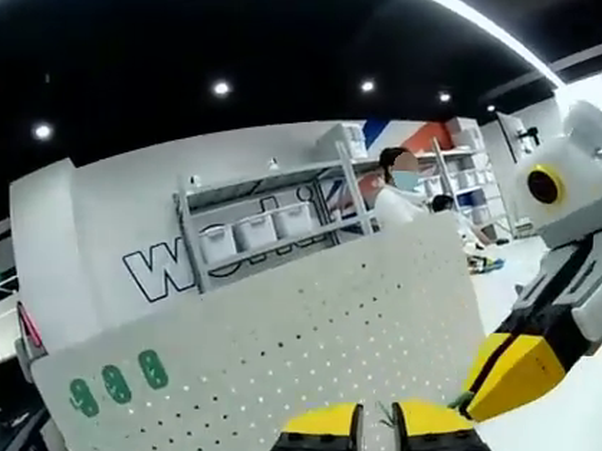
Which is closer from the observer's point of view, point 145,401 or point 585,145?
point 585,145

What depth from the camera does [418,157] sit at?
339.9 cm

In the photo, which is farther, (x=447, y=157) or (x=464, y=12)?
(x=447, y=157)

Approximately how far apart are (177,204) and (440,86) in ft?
12.13

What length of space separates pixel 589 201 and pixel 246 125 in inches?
128.60

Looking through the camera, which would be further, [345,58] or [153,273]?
[345,58]

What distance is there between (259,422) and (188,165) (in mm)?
2813

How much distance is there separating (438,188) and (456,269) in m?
3.30

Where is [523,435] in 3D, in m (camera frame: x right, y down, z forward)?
(0.323, 0.322, 0.284)

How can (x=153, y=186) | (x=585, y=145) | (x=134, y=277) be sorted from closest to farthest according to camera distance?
(x=585, y=145), (x=134, y=277), (x=153, y=186)

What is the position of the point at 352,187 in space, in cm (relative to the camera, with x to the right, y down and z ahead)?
(45.7, -34.5, 269.5)

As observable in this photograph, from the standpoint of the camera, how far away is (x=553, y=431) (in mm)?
251

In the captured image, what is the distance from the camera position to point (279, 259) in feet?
9.78

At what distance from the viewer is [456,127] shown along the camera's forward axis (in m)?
4.54

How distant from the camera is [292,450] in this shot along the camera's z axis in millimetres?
66

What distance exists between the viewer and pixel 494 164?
15.670 feet

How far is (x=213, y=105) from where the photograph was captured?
2840 millimetres

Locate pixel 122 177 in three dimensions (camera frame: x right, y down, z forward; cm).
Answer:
(-170.2, -48.3, 248.5)

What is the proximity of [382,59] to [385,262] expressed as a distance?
326.4 centimetres

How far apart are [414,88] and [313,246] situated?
2528mm

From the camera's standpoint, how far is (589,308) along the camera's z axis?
82 millimetres

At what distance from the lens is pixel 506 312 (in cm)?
74.3

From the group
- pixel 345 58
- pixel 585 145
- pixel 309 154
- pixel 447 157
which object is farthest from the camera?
pixel 447 157
